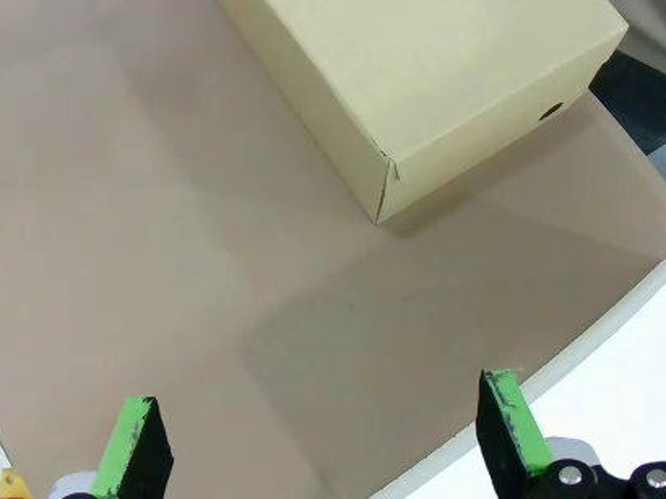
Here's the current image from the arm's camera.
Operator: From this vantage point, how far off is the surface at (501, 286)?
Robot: approx. 44.4 cm
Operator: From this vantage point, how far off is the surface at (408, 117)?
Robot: approx. 35.0 cm
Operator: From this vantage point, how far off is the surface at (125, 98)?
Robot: approx. 49.1 cm
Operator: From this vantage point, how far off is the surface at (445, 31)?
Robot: approx. 36.7 cm
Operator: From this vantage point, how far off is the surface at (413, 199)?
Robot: approx. 44.9 cm
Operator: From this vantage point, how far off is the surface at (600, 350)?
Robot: approx. 29.4 cm
